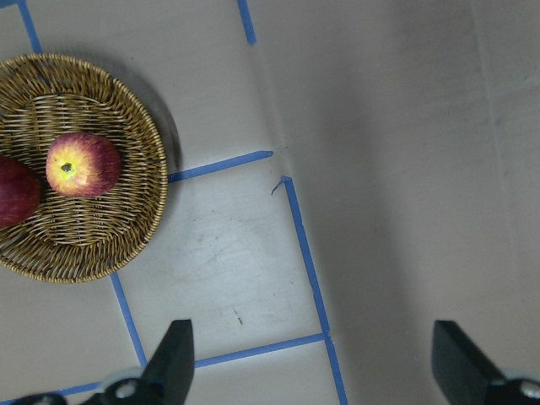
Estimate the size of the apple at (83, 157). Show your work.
Actual size ≈ 6.5 cm
Edge pixels: (83, 132), (83, 197)
Size in pixels = 197 - 132 = 65 px
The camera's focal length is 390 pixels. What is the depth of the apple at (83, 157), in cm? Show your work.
Distance from the camera = focal length × actual size / size in pixels = 390 × 6.5 / 65 = 39.0 cm
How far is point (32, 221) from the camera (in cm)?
45.6
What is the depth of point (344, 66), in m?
0.428
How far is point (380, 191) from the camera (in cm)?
44.8
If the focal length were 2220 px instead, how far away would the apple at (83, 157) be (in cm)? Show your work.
Distance from the camera = focal length × actual size / size in pixels = 2220 × 6.5 / 65 = 222.0 cm
